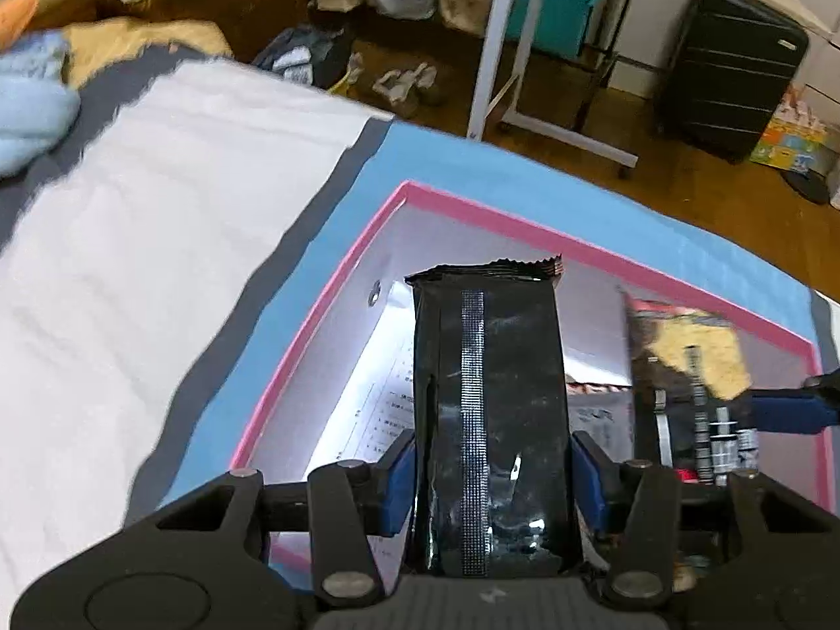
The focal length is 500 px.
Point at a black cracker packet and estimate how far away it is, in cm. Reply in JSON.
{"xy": [492, 501], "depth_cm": 13.0}
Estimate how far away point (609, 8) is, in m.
1.277
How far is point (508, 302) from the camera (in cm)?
16.8
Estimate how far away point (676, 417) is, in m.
0.172
